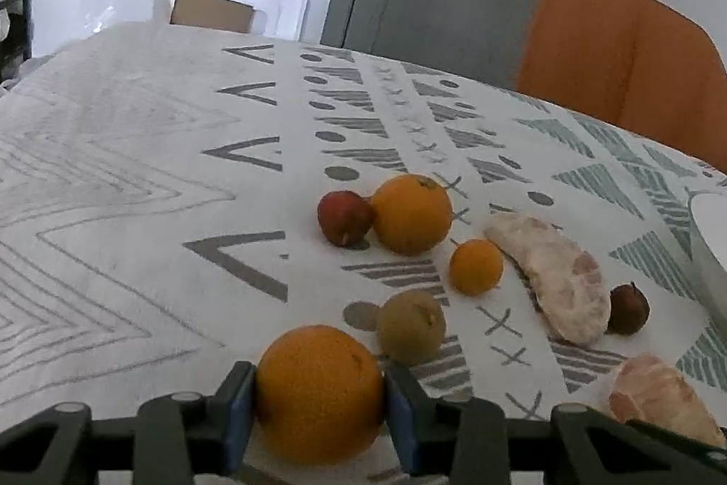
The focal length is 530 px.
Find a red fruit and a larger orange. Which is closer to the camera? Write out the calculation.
Red fruit: pixel (342, 212), depth ≈ 23.6 cm
Larger orange: pixel (318, 382), depth ≈ 13.2 cm
Depths: 13.2 < 23.6
Answer: larger orange
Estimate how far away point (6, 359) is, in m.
0.16
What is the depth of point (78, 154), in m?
0.25
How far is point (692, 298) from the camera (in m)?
0.28
